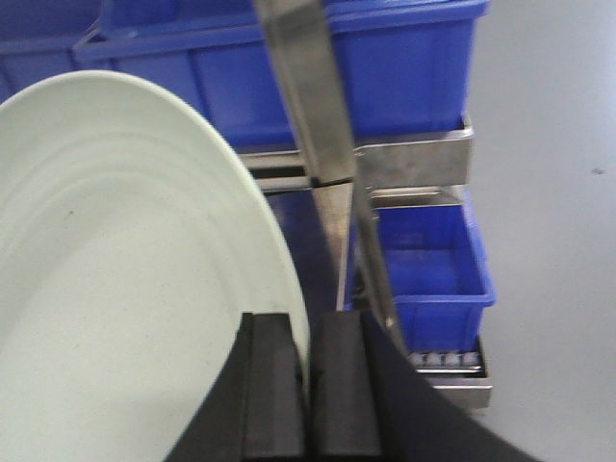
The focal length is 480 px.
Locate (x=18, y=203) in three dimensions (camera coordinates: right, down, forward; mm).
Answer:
(-115, -5, 191)

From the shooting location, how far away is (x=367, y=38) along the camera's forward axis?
53.1 centimetres

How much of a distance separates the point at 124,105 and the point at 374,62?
43.5cm

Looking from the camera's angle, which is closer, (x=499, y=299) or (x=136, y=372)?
(x=136, y=372)

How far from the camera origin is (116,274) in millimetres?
178

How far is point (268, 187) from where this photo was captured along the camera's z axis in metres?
0.599

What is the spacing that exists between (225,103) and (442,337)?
71.7cm

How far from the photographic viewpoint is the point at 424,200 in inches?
26.03

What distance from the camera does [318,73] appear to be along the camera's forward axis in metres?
0.493

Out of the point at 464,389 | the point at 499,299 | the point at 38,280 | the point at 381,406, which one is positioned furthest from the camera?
the point at 499,299

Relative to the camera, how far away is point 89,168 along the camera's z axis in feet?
0.585

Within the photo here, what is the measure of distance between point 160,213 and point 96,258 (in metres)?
0.037

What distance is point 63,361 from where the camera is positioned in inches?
7.22

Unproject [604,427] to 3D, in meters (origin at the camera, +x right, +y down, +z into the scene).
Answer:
(0.657, 0.471, 1.055)

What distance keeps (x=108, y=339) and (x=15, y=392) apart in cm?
4.7

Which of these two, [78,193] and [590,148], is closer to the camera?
[78,193]

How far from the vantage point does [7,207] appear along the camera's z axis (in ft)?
0.627

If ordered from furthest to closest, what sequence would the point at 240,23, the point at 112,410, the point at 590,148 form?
1. the point at 590,148
2. the point at 240,23
3. the point at 112,410

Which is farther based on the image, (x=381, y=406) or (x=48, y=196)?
(x=48, y=196)

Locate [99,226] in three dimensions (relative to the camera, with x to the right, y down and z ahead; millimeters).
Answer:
(-78, 4, 180)

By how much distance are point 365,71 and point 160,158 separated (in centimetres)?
44.0

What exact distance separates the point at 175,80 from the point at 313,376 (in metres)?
0.557

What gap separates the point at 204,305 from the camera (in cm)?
16.0
